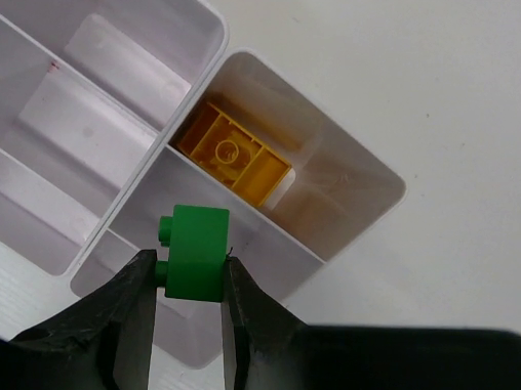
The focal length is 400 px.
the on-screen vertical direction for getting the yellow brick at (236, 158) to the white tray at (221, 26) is up
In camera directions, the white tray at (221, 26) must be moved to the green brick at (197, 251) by 0.3 inches to the left, 3.3 inches down and 0.0 inches forward.
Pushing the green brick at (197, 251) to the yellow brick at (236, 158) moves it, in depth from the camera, farther
